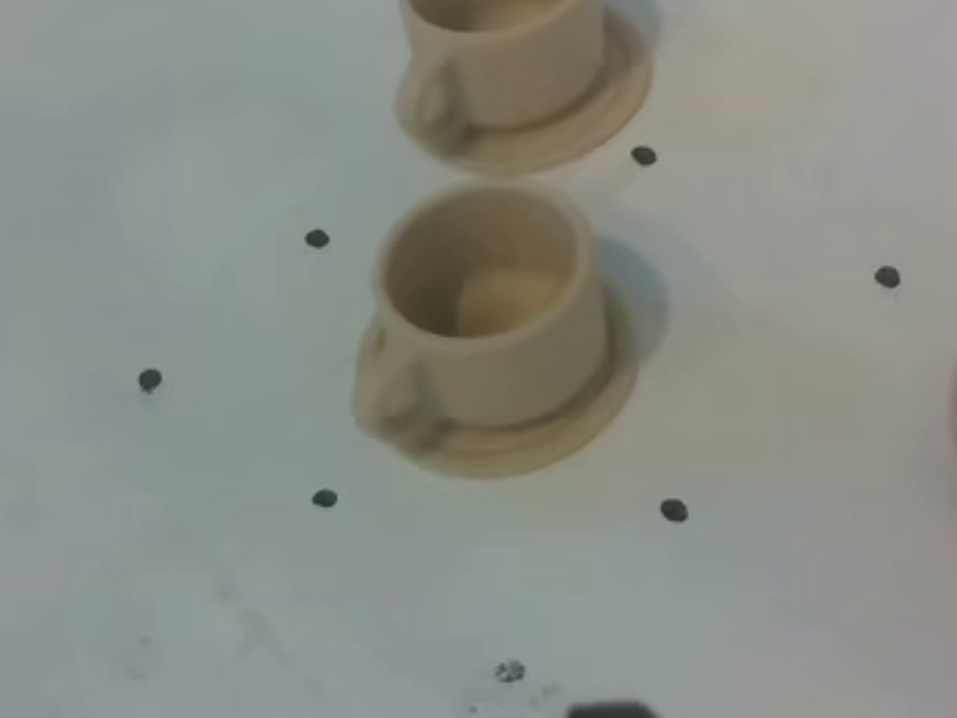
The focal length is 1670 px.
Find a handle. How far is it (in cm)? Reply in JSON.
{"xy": [398, 412], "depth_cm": 42.9}
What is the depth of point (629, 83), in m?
0.482
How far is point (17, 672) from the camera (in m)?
0.421
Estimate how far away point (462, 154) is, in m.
0.484
